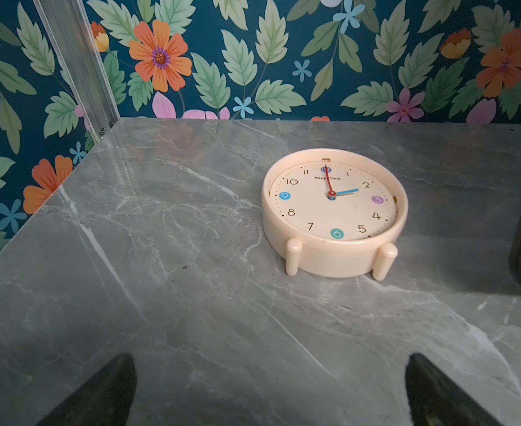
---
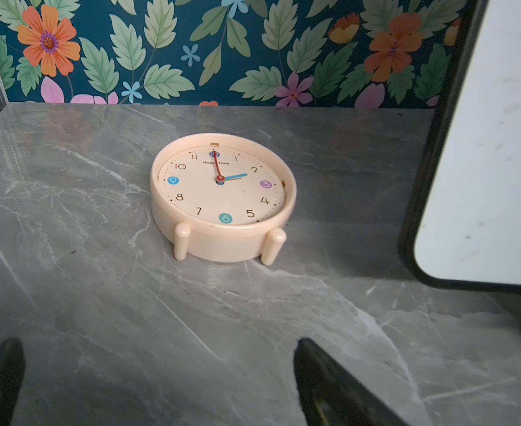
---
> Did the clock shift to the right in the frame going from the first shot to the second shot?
no
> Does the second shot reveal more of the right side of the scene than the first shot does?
yes
